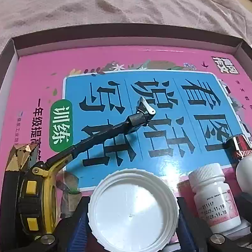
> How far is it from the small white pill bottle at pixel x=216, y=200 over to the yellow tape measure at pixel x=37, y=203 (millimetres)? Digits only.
104
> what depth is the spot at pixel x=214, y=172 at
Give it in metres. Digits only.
0.117
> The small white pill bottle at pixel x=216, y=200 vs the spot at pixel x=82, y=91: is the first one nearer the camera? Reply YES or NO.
YES
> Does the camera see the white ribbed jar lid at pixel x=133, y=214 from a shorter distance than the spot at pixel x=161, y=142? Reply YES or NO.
YES
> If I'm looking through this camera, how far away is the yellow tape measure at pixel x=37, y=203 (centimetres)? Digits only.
8.4
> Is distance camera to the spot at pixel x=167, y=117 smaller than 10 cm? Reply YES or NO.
NO
